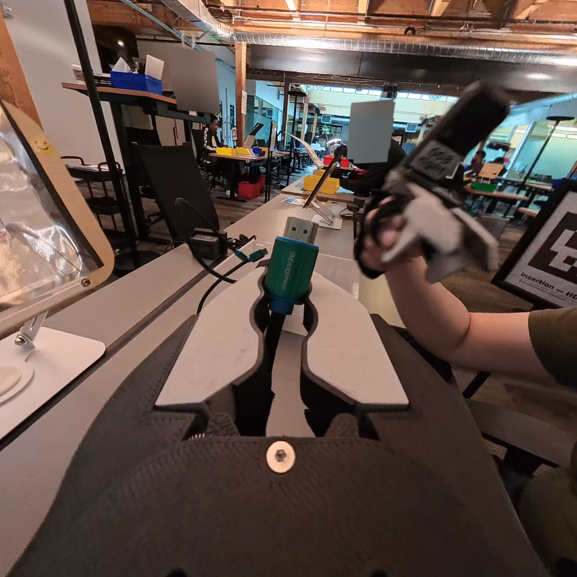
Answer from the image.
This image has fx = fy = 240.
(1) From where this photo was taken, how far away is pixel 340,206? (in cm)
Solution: The z-distance from the camera to pixel 340,206 is 179.6 cm.
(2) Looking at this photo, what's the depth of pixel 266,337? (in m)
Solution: From the viewpoint of this photo, pixel 266,337 is 0.113 m away.
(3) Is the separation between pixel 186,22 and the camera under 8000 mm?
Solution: Yep
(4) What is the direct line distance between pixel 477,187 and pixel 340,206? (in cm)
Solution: In the real scene, pixel 477,187 and pixel 340,206 are separated by 330.4 cm, point to point.
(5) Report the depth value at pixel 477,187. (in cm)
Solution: Measured from the camera, pixel 477,187 is 372.3 cm away.
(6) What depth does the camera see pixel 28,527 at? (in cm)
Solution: Pixel 28,527 lies at roughly 22.4 cm from the camera.
